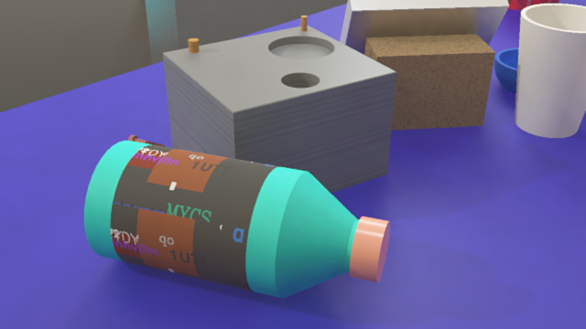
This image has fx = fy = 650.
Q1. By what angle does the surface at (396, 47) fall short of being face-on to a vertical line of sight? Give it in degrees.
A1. 0

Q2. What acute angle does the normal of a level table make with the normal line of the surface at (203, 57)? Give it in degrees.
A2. 0

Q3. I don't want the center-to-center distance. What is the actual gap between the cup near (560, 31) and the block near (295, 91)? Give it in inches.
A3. 4.7

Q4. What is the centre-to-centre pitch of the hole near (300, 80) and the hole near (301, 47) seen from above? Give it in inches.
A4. 2.2

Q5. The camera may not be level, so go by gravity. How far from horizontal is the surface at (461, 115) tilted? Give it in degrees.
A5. 90

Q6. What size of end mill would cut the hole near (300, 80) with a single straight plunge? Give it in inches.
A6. 0.9

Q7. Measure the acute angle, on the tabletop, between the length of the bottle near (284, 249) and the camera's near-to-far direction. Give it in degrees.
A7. 72

